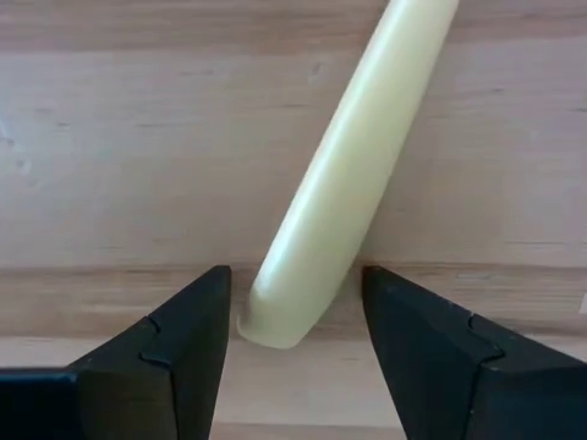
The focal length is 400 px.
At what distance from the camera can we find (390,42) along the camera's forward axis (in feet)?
0.269

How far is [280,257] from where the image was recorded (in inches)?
3.78

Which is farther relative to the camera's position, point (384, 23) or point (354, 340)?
point (354, 340)

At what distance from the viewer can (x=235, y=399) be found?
11.7cm

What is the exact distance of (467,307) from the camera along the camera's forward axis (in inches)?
4.26

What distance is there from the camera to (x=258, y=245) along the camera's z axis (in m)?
0.101

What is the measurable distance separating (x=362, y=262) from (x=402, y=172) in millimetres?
25

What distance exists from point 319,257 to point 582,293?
0.071m

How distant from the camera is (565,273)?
106 mm

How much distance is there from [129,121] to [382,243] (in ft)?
0.223

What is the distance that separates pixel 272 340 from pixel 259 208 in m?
0.034

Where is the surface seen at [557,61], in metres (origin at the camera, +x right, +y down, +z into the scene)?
(0.057, -0.034, 0.089)

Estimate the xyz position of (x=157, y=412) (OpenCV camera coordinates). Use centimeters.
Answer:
(-1.8, 2.5, 5.0)

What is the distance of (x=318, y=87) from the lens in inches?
3.50

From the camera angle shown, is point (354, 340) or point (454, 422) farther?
point (354, 340)

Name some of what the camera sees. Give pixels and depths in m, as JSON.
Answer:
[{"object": "cream utensil handle", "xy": [349, 183], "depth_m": 0.090}]

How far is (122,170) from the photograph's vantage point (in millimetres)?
93
